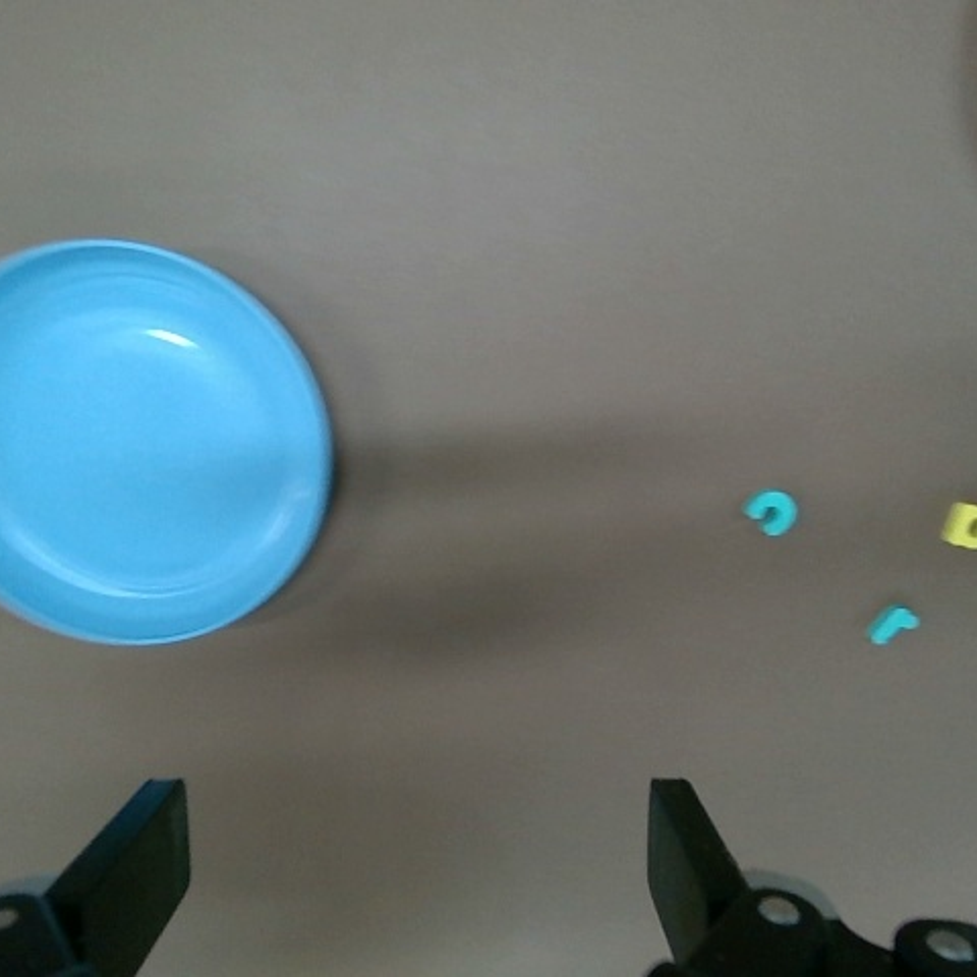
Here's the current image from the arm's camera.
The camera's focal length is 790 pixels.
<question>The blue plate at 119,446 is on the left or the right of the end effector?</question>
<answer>left</answer>
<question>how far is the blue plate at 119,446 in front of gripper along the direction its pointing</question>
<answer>23.5 centimetres</answer>
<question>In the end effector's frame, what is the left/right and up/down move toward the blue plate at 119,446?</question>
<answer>16.6 centimetres to the left / 6.7 centimetres up</answer>
